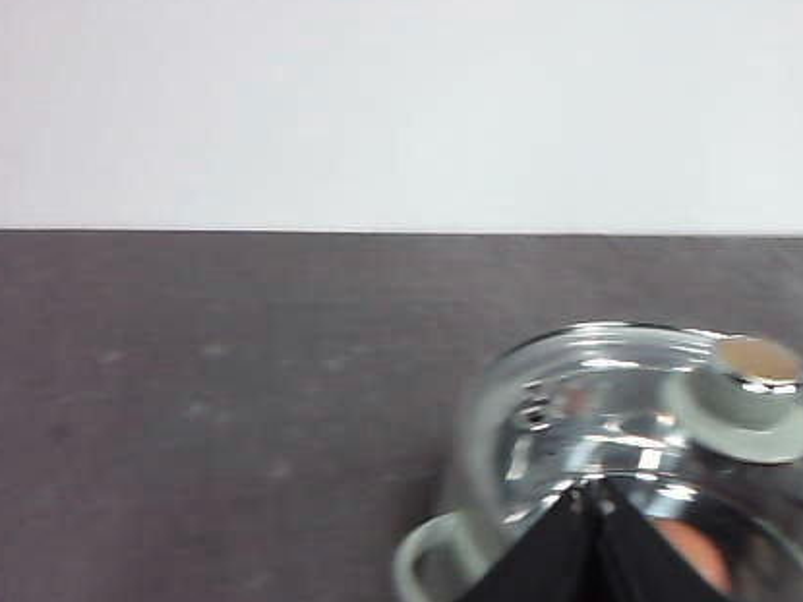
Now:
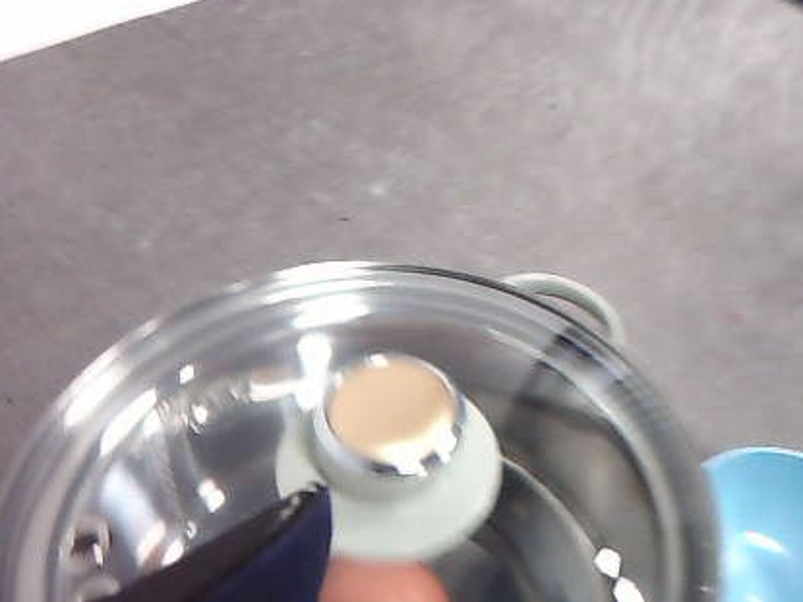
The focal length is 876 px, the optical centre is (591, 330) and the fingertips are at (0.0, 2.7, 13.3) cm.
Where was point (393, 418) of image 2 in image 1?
[757, 365]
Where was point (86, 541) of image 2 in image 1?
[533, 416]
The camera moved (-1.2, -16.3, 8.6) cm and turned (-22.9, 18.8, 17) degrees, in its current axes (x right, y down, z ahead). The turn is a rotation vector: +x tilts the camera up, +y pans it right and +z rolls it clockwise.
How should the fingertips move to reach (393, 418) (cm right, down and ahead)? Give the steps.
Same point in image 1: (757, 365)
Lens distortion: small
With the camera's turn undone = (757, 365) rotated by (22.9, -18.8, -17) degrees = (416, -6)
Parallax in y = -6 - 418 = -424 px
Pixels from centre = -6 - 330 = -336 px
Depth = (focal length * move down - pixels from centre * move ahead) / parallax = (876 * (-16.3) - (-336) * 8.6) / (-424) = (-14278.8 - (-2889.6)) / (-424) = -11389.2 / (-424) = 26.9 cm
Right of the camera = (x - centre x) * depth / focal length = (393 - 591) * 26.9 / 876 = -6.1 cm
Down from the camera = (y - centre y) * depth / focal length = (418 - 330) * 26.9 / 876 = 2.7 cm
Offset = (right, down, depth) - fingertips = (-6.1, 2.7, 26.9) - (0.0, 2.7, 13.3) = (-6.1, 0.0, 13.6) cm
Between the fingers? no
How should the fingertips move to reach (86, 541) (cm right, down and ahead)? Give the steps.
Same point in image 1: (533, 416)
Lens distortion: small
With the camera's turn undone = (533, 416) rotated by (22.9, -18.8, -17) degrees = (194, 115)
Parallax in y = 115 - 541 = -426 px
Pixels from centre = 115 - 330 = -215 px
Depth = (focal length * move down - pixels from centre * move ahead) / parallax = (876 * (-16.3) - (-215) * 8.6) / (-426) = (-14278.8 - (-1849)) / (-426) = -12429.8 / (-426) = 29.2 cm
Right of the camera ≈ -16.7 cm
Down from the camera ≈ 6.9 cm
Offset = (right, down, depth) - fingertips = (-16.7, 6.9, 29.2) - (0.0, 2.7, 13.3) = (-16.7, 4.2, 15.9) cm
Between the fingers? no
